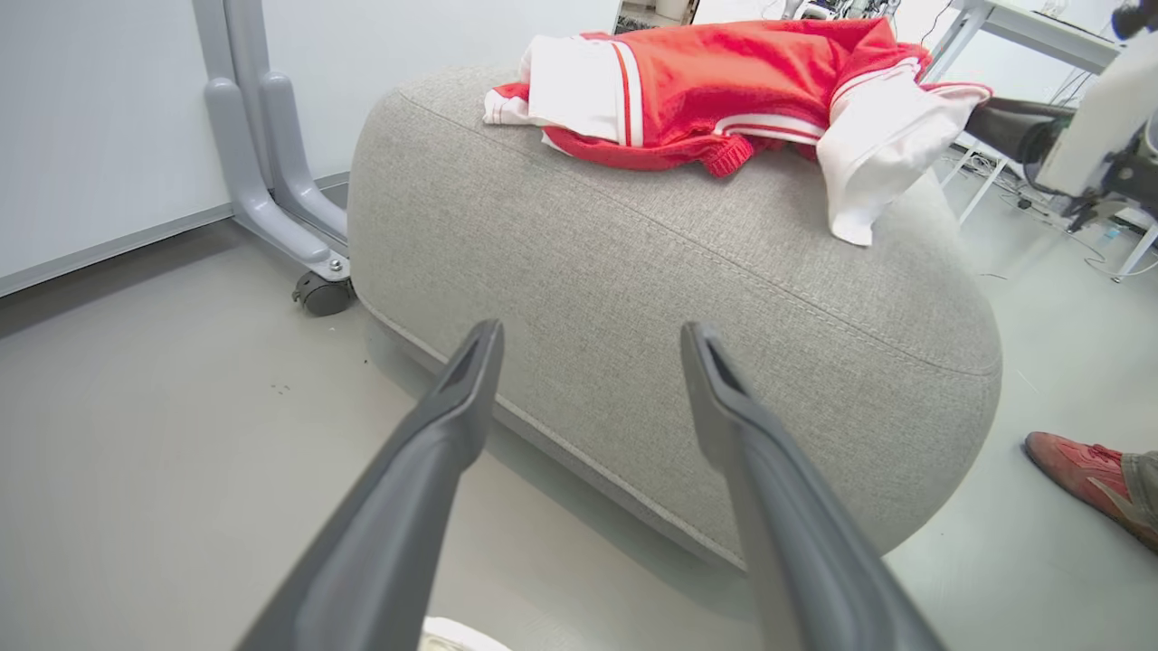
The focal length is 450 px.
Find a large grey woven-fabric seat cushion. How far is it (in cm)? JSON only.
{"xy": [633, 272], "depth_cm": 29.3}
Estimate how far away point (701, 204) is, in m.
0.30
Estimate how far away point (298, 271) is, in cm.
62.2
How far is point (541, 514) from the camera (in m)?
0.46
